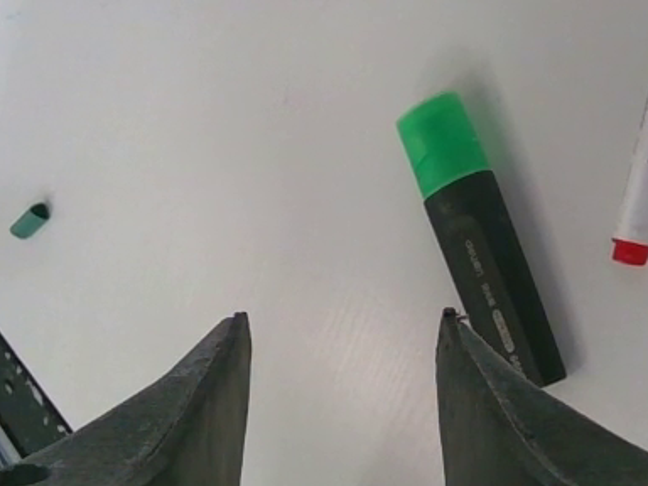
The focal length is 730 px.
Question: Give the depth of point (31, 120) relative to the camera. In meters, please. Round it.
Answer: 0.48 meters

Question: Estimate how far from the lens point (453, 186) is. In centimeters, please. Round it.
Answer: 24 centimeters

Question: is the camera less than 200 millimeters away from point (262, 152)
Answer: nope

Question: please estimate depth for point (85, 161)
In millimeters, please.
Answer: 434 millimeters

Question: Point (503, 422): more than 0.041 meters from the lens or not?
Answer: yep

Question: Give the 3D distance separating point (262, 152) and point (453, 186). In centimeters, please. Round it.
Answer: 11 centimeters

